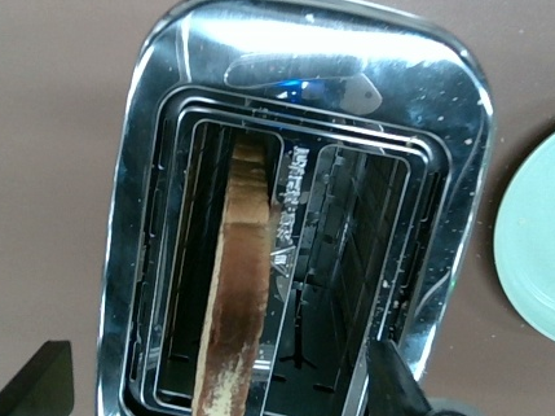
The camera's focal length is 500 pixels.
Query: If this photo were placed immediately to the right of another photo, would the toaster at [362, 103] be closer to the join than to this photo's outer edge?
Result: no
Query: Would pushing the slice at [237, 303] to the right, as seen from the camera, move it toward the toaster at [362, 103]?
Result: yes
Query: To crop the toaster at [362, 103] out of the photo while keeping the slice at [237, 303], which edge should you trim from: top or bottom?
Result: top
